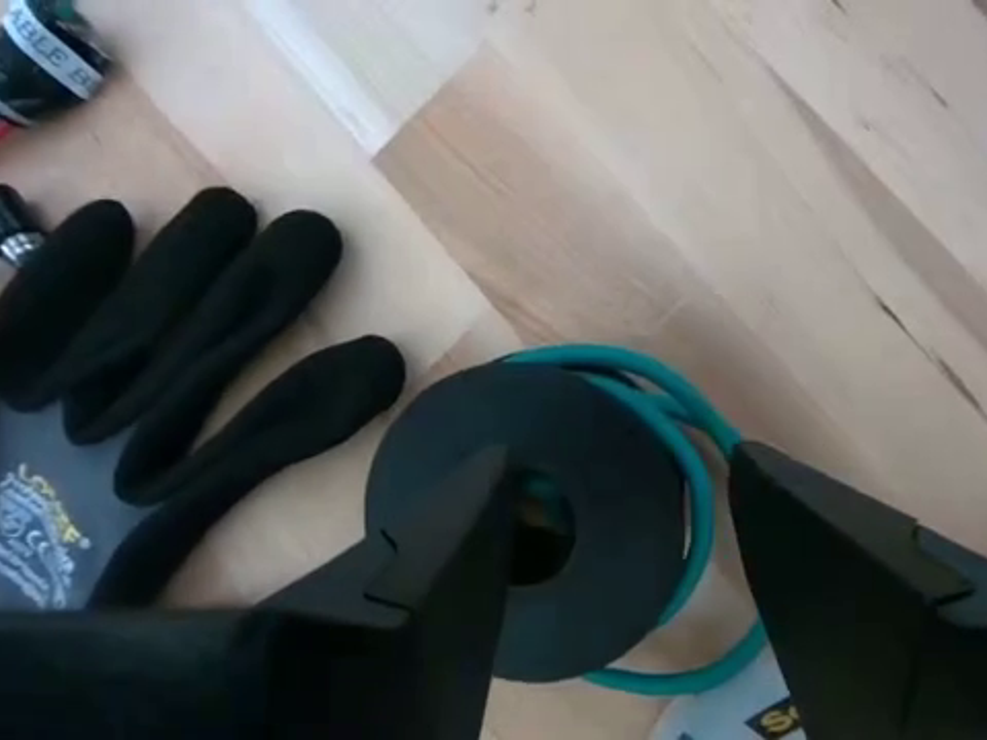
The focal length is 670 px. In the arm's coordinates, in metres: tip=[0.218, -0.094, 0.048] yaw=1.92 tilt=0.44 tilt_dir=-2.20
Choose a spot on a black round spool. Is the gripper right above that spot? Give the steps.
Black round spool: at (585, 609)
Spot straight below the gripper: (638, 460)
Offset right in the image ≈ -0.011 m
Offset up in the image ≈ -0.031 m
Image right, in the arm's axes = (cos(yaw), sin(yaw)) = (cos(1.92), sin(1.92)) = (-0.342, 0.940)
Image up, in the arm's axes = (-sin(yaw), cos(yaw)) = (-0.940, -0.342)
Move = offset right × image right + offset up × image up = -0.011 × (-0.342, 0.940) + (-0.031) × (-0.940, -0.342) = (0.033, 0.000) m
Goal = tip + move = (0.218, -0.094) + (0.033, 0.000) = (0.251, -0.094) m
Length of the move = √(0.033² + 0.000²) = 0.033 m
Lined up (within 0.02 m)? 0.033 ≥ 0.02, so no
